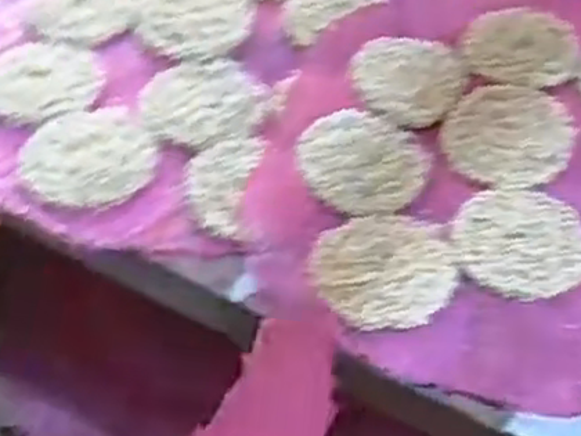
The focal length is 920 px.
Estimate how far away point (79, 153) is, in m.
0.557
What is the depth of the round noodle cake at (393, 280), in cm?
52.1
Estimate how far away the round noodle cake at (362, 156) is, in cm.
57.3
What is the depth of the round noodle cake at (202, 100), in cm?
60.5
